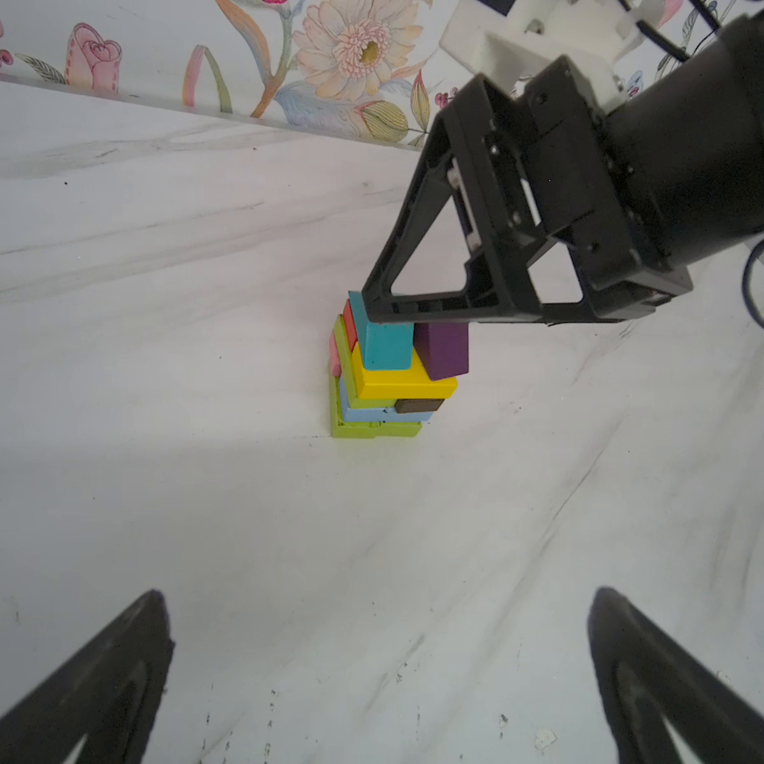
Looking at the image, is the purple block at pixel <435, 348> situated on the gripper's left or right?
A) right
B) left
A
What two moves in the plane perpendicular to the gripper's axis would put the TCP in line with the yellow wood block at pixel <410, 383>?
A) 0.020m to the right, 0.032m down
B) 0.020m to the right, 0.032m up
A
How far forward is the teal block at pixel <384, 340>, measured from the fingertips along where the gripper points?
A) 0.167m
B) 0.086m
A
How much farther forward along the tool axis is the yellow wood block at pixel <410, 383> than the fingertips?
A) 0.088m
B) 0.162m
B
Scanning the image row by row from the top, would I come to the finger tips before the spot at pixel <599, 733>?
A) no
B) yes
B
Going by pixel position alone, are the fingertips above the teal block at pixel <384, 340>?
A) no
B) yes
A
